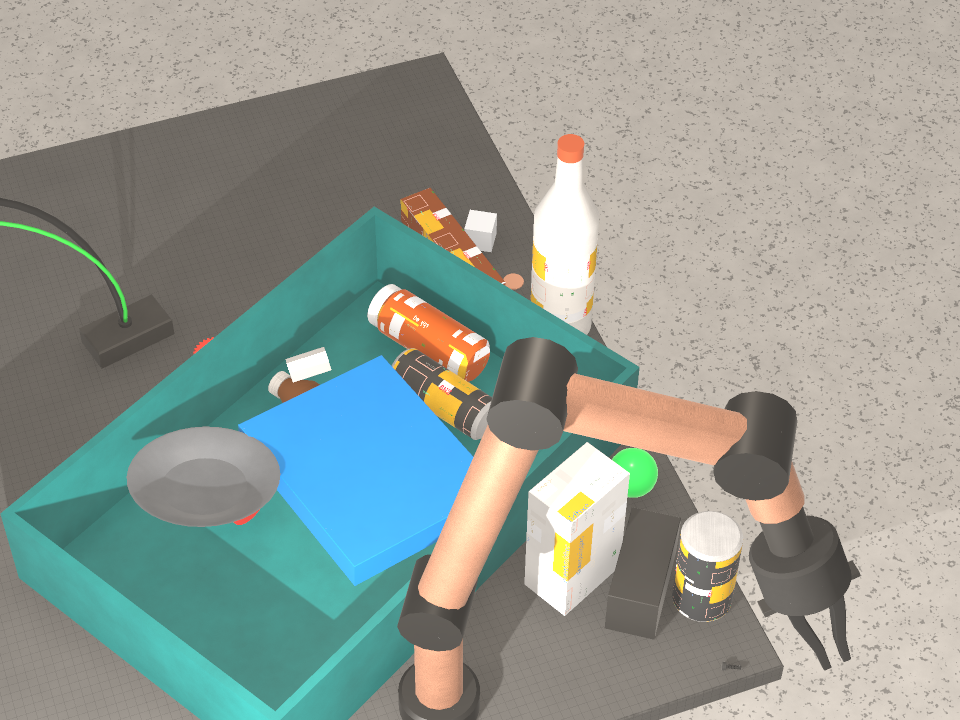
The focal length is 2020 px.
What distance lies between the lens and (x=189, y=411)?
2.323m

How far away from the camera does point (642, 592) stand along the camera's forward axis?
84.64 inches

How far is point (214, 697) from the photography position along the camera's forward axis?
6.719ft

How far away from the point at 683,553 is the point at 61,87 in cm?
238.5

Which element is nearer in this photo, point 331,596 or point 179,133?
point 331,596

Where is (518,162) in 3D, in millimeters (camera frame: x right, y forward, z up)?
(76, 3992, 391)

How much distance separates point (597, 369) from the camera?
232.3 cm

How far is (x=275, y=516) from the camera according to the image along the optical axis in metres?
2.287

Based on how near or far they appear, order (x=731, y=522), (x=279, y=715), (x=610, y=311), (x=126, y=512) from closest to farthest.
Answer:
(x=279, y=715), (x=731, y=522), (x=126, y=512), (x=610, y=311)

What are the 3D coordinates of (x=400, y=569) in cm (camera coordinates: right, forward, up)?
(-8.8, 224.1, -23.3)

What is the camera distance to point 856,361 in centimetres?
366.0

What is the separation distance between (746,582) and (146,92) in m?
1.641

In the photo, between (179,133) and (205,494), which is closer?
(205,494)

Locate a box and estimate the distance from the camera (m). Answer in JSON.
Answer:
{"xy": [364, 466], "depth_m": 2.223}

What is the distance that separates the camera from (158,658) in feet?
6.853

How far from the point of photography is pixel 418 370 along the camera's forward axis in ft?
7.751

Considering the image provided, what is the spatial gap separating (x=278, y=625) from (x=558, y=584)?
30.8 cm

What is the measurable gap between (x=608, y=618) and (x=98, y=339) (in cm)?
71.3
